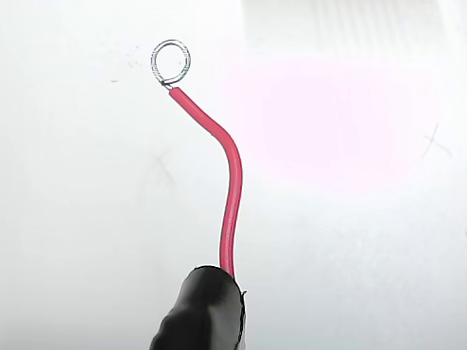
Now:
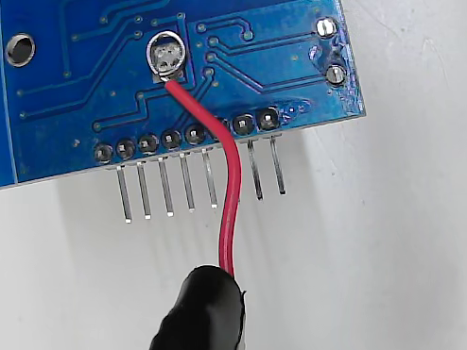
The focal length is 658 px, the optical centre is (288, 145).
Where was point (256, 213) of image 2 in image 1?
[395, 11]
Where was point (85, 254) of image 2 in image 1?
[256, 21]
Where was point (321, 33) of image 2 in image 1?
out of view
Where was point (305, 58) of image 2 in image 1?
out of view
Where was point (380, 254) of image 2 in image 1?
out of view
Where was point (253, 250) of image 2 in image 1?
[392, 32]
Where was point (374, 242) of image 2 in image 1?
out of view
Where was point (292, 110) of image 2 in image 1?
out of view
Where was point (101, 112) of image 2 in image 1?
out of view
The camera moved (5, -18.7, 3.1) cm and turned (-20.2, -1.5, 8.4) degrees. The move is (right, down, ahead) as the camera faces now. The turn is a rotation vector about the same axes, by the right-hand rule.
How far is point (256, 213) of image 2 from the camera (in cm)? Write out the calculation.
In image 1: (395, 11)
Lens distortion: too large to triangulate
Depth: about 21.7 cm
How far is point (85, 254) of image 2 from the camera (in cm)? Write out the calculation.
In image 1: (256, 21)
Lens distortion: too large to triangulate
Depth: about 21.8 cm
